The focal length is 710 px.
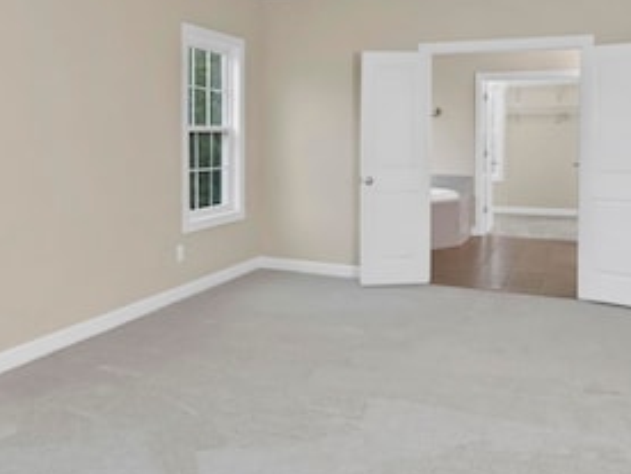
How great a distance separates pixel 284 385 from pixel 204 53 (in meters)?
3.21

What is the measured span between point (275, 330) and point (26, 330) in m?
1.56

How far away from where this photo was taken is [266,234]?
6.79 meters

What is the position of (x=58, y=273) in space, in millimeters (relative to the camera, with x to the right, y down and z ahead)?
(-1544, 209, 4211)

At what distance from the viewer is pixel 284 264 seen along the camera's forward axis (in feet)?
22.2

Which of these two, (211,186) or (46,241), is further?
(211,186)

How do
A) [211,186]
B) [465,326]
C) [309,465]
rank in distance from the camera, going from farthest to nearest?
1. [211,186]
2. [465,326]
3. [309,465]

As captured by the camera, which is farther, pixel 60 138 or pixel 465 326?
pixel 465 326

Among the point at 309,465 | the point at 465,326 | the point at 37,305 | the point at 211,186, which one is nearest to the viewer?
the point at 309,465

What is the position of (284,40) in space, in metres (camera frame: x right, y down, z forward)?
(-0.30, -1.85, 6.46)

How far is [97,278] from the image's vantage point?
456cm

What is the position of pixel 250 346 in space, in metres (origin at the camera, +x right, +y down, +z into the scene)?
(-0.41, 0.65, 4.40)

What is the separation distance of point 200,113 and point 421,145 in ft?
6.29

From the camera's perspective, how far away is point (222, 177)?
20.6 feet

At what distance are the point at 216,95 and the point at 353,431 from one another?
369 centimetres

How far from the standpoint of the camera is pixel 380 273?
20.5ft

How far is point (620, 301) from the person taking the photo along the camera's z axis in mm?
5588

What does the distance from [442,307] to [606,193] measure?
5.03 feet

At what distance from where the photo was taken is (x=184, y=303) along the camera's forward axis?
5411mm

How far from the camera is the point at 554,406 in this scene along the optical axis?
3.58 meters

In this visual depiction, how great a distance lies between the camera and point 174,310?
5204 mm

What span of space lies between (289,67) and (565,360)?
3.58 metres
